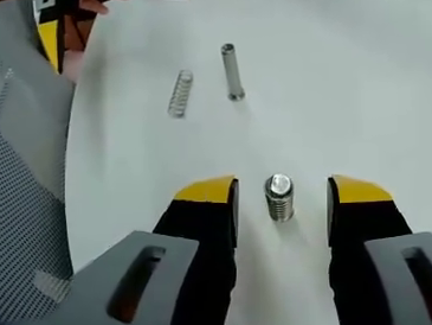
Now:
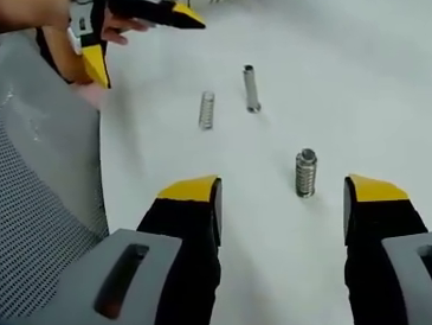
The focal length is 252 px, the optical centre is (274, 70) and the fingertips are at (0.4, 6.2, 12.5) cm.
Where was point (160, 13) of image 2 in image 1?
out of view
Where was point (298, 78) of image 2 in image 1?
[295, 61]
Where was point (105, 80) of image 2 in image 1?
[55, 59]
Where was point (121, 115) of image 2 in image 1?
[93, 90]
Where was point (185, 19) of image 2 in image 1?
out of view
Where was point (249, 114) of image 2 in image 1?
[229, 102]
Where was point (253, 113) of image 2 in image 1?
[235, 101]
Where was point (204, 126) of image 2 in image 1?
[175, 113]
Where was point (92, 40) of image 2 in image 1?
[52, 15]
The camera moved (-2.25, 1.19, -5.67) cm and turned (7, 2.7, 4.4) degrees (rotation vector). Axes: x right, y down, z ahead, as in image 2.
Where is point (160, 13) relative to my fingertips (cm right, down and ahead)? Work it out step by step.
Same point in image 1: out of view, so can't triangulate
Estimated depth ~ 27.5 cm
Right of the camera ~ -13.7 cm
Down from the camera ~ -6.9 cm
From the fingertips = (right, down, depth) - fingertips = (-13.7, -6.9, 27.5) - (0.4, 6.2, 12.5) = (-14.1, -13.1, 15.0) cm
If I closed now, would that point be between the fingertips? no
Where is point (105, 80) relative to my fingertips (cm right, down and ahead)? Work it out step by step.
Same point in image 1: (55, 59)
Lens distortion: too large to triangulate
Estimated depth ~ 18.6 cm
Right of the camera ~ -14.8 cm
Down from the camera ~ 0.8 cm
From the fingertips = (right, down, depth) - fingertips = (-14.8, 0.8, 18.6) - (0.4, 6.2, 12.5) = (-15.2, -5.4, 6.1) cm
If I closed now, would that point be between the fingertips? no
